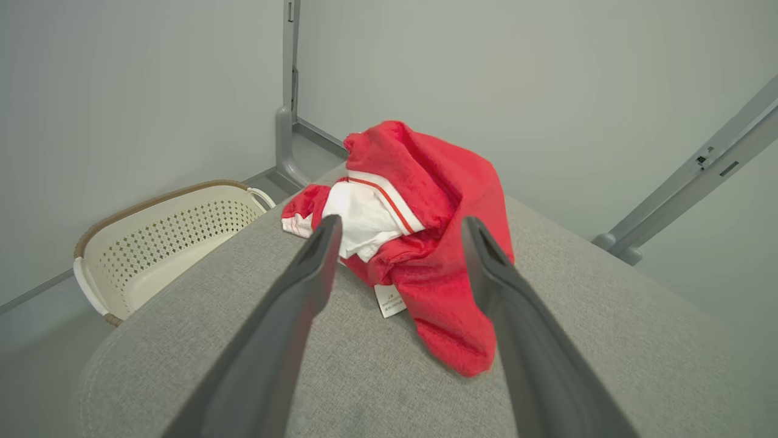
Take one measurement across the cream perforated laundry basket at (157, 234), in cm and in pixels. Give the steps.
Real span ~ 30.4 cm
Endpoints: (83, 292), (229, 180)
Span in the image = sqrt((229 - 83)**2 + (292 - 180)**2) = 184 px
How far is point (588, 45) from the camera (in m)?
0.538
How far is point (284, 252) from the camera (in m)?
0.293
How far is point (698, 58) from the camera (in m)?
0.470
